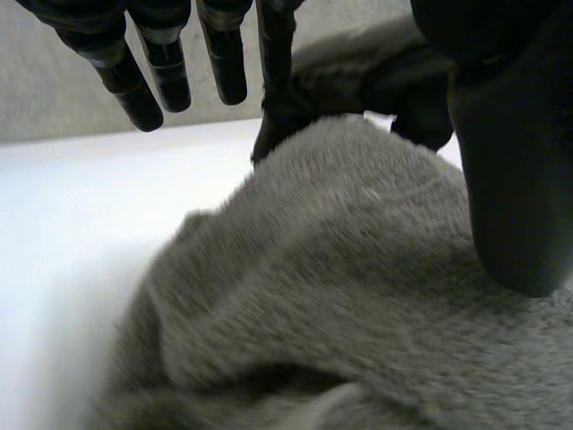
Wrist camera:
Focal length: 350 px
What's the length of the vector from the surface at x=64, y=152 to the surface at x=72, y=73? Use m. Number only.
0.148
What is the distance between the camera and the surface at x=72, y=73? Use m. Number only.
0.590
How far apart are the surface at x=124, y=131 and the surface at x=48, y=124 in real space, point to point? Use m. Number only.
0.122
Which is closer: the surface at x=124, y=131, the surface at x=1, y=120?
surface at x=1, y=120
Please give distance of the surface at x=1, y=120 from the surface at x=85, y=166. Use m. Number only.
0.199
